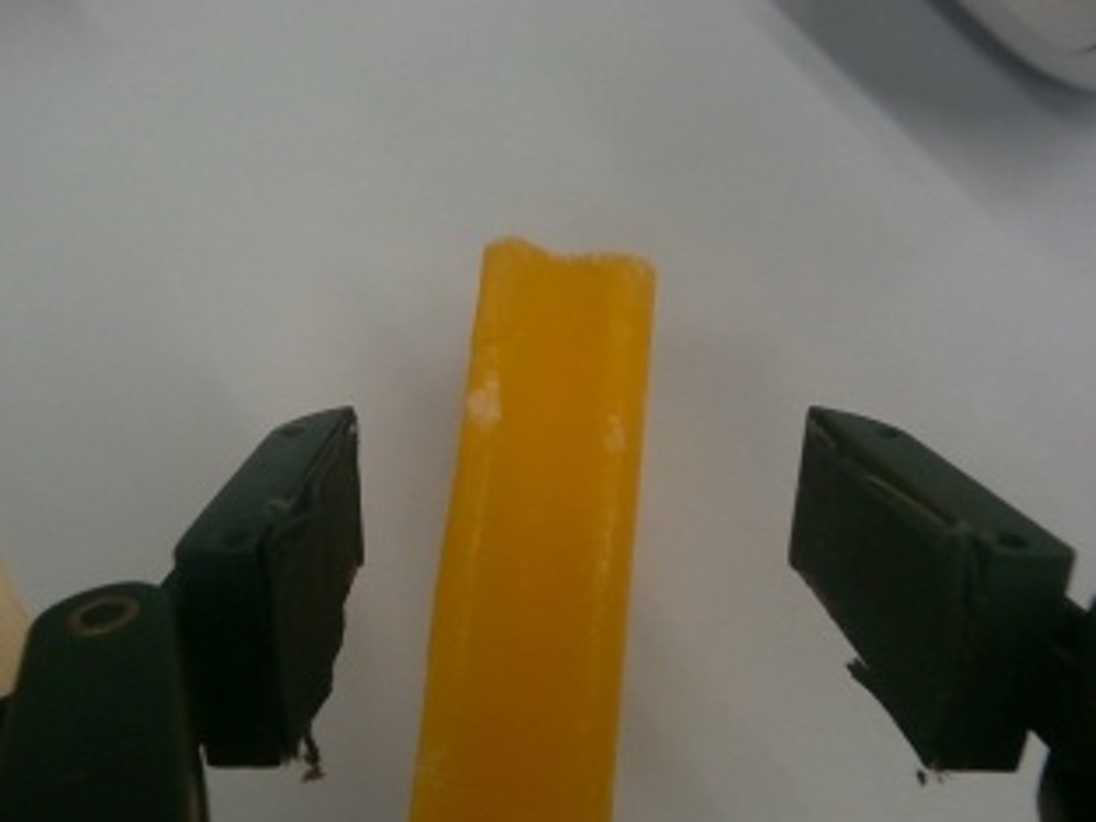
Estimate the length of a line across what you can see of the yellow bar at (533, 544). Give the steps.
Physical span ≈ 2.7 cm
Opposite edges: (446, 537), (631, 553)
Span in the image = √((631 − 446)² + (553 − 537)²) = 186 px
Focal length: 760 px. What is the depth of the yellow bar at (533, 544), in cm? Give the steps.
Distance = focal length × physical span ÷ span in the image = 760 × 2.7 ÷ 186 = 11.0 cm
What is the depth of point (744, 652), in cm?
17.1
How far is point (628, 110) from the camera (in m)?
0.201
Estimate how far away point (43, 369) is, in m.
0.186
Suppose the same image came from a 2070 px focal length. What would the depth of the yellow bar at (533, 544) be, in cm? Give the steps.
Distance = focal length × physical span ÷ span in the image = 2070 × 2.7 ÷ 186 = 30.0 cm
